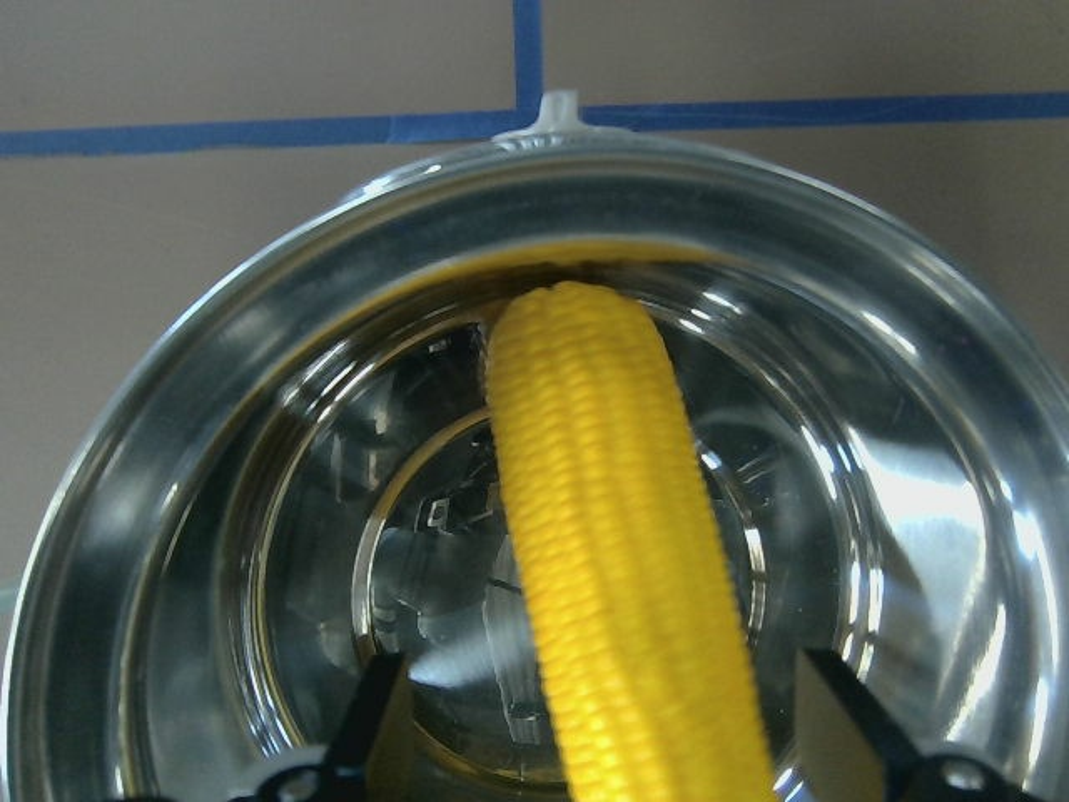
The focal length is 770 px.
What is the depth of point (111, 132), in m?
0.264
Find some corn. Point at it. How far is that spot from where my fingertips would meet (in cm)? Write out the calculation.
Where the fingertips would meet: pixel (598, 681), depth ≈ 16.0 cm
Corn: pixel (643, 660), depth ≈ 18.0 cm
Forward = object depth - fingertip depth = 18.0 - 16.0 = 2.0 cm
Right of the fingertips ≈ 1.2 cm
Down from the fingertips ≈ 0.2 cm
Straight-line distance = sqrt(forward^2 + right^2 + down^2) = sqrt(2.0^2 + 1.2^2 + 0.2^2) = 2.3 cm
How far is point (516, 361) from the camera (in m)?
0.196
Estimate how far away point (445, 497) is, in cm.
24.6
